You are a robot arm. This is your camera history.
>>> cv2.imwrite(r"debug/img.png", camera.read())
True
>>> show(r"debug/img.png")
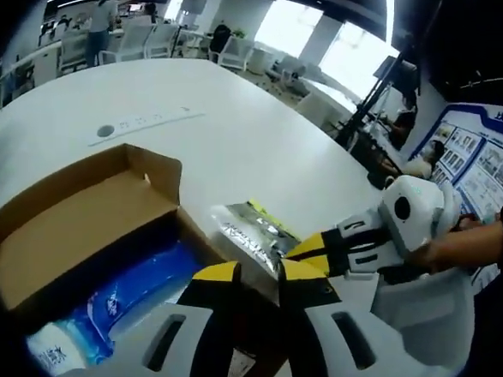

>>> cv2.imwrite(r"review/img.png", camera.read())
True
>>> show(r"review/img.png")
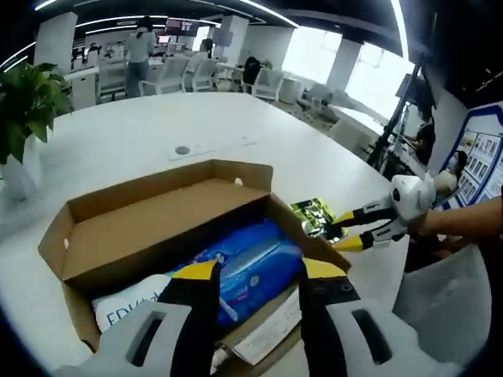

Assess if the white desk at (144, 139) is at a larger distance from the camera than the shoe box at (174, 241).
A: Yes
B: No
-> A
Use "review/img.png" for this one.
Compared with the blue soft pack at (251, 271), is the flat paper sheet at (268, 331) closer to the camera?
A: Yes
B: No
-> A
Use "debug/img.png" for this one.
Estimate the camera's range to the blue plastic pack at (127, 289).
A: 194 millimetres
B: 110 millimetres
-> B
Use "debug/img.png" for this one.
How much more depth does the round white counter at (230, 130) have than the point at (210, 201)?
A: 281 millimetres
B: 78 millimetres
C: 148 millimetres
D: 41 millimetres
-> C
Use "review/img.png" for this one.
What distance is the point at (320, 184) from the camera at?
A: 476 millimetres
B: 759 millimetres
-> A
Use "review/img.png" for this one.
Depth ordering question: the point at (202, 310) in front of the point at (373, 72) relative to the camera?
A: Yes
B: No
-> A
